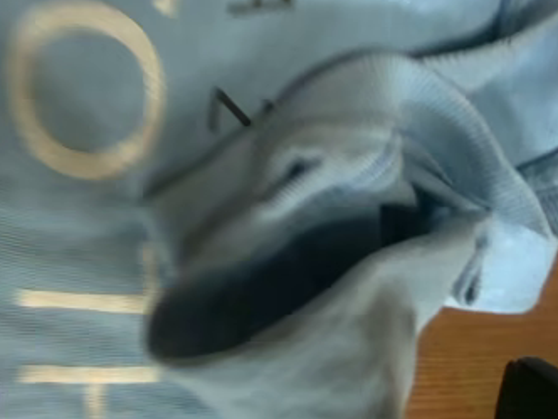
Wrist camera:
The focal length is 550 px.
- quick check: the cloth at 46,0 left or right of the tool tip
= left
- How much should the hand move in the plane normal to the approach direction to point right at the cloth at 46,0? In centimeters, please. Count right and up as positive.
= (-5.5, 5.5)
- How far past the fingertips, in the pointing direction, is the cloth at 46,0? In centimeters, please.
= 8.4
